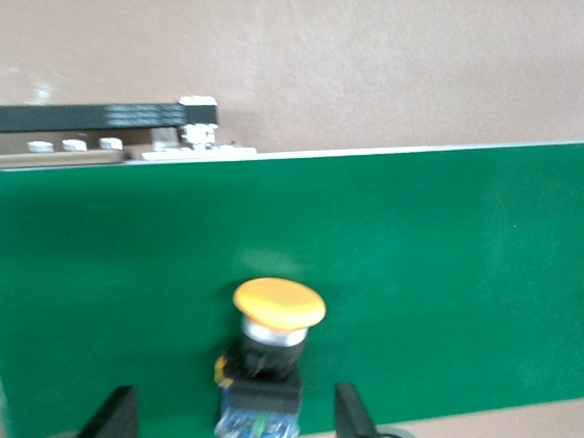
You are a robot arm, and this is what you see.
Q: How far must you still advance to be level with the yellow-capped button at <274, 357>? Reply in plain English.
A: The axial distance from the jaws to the yellow-capped button at <274, 357> is 1.4 cm.
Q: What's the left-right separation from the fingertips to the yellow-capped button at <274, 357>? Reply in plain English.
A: Laterally, the yellow-capped button at <274, 357> lies away from the gripper tips by 1.6 cm right.
